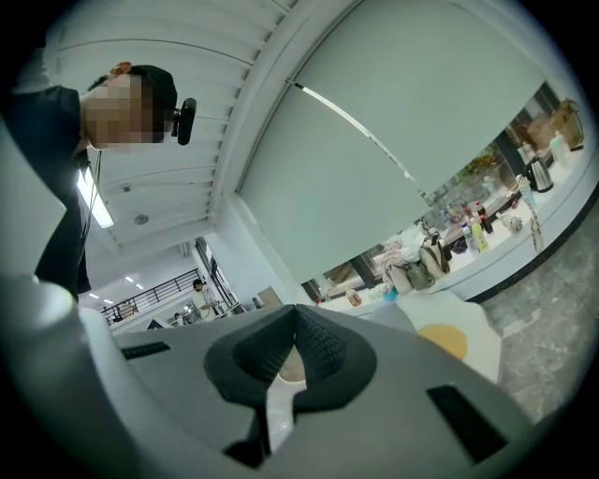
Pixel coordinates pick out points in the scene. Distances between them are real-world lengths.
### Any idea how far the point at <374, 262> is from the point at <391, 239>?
0.4 m

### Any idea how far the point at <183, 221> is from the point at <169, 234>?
0.4 m

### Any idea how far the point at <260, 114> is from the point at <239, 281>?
3.1 m

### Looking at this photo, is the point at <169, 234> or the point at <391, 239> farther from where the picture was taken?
the point at <169, 234>

